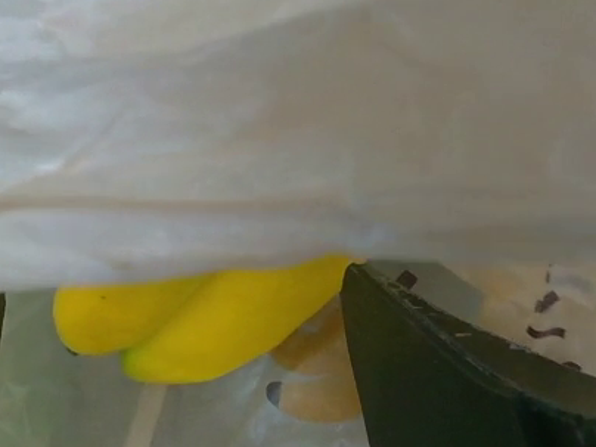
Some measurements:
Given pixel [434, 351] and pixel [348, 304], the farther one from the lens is pixel [348, 304].
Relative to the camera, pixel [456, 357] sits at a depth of 0.098 metres.
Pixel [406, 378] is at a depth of 0.115 metres.
